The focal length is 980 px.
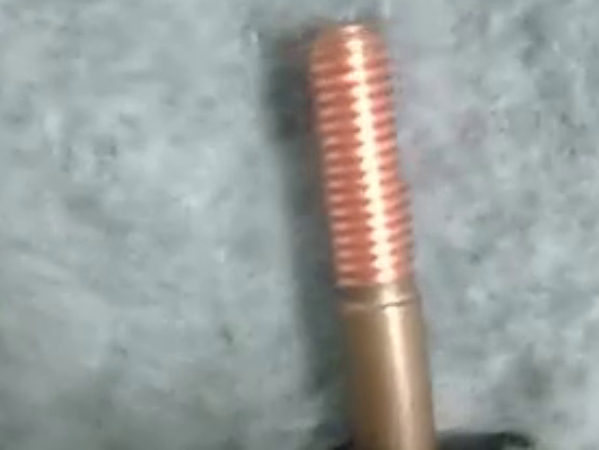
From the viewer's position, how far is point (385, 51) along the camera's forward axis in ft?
0.30

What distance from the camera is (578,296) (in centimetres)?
9.7

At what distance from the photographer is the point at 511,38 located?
0.09 meters

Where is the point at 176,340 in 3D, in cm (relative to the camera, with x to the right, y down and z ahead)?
(-1.3, 1.2, 10.6)

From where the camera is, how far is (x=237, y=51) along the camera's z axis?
0.318ft

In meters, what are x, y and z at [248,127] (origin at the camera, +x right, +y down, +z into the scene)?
(-0.005, -0.010, 0.099)

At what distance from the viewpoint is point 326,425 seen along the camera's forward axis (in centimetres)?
10.6

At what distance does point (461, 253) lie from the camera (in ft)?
0.32

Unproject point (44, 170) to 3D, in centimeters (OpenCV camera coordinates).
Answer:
(-2.6, -0.5, 10.4)

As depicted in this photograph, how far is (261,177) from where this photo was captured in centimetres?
10.0

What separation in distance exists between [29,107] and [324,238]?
3.2cm

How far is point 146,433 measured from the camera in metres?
0.11

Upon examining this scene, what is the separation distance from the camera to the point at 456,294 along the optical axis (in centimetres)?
9.9

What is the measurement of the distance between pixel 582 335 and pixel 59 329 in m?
0.06

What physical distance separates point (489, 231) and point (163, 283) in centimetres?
3.5

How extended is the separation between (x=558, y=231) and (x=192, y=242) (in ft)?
0.12
